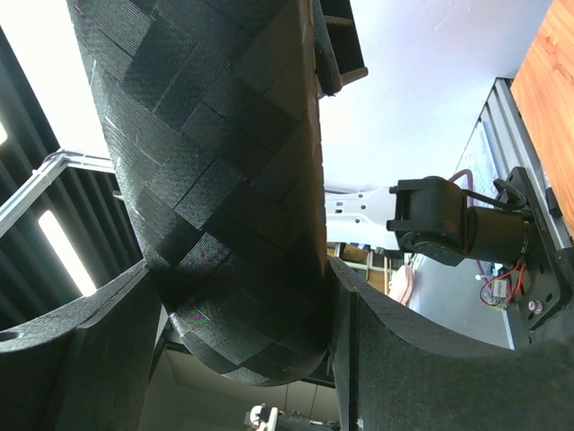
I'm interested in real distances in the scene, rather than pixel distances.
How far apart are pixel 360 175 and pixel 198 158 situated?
764mm

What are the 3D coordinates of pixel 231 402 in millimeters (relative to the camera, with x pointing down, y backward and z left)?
(1846, -3769, 551)

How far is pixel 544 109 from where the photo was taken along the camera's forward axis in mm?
478

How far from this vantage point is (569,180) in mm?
408

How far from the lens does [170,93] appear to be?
0.09 metres

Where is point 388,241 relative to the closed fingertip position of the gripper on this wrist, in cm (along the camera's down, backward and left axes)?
(1.1, -30.4, -13.3)

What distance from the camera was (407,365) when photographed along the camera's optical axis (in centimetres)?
6.5

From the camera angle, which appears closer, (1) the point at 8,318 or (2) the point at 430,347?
(2) the point at 430,347

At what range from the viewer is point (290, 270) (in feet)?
0.36

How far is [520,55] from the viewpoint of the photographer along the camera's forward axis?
1.988 feet

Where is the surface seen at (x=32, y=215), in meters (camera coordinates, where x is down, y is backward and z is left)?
(-0.002, -2.383, 1.660)

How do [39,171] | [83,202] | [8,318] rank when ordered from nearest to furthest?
[39,171], [8,318], [83,202]

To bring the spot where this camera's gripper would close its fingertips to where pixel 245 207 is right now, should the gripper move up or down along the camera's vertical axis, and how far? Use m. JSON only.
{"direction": "up", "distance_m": 0.021}

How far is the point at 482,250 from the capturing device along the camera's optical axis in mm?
447

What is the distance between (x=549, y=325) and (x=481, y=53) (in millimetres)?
423

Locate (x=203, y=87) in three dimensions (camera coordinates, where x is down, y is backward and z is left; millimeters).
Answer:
(-28, -84, 19)

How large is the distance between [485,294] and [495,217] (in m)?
0.15

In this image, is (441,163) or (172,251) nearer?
(172,251)

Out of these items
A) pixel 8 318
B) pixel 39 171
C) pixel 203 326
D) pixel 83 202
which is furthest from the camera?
pixel 83 202

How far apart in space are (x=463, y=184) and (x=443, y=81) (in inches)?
7.03

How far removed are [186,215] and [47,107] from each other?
3.071 ft

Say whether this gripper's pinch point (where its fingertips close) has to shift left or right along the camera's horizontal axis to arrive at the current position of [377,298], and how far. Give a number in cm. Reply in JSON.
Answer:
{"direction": "right", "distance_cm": 4.0}

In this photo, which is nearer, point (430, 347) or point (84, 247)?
point (430, 347)

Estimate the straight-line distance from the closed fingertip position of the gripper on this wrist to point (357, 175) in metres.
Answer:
0.71

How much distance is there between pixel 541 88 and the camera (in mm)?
496

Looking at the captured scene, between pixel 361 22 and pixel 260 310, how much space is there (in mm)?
607

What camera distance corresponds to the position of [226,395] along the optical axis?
3800mm
